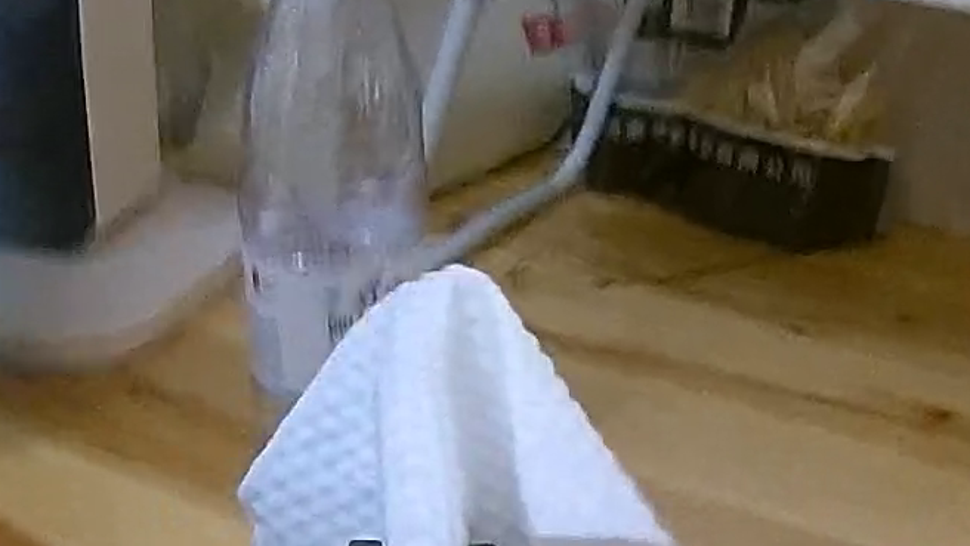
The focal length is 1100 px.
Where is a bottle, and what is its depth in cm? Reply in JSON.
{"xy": [329, 200], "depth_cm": 35.1}
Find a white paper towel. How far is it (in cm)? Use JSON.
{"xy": [435, 434], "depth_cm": 12.6}
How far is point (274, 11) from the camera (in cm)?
33.9
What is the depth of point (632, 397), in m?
0.49
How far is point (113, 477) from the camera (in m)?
0.43
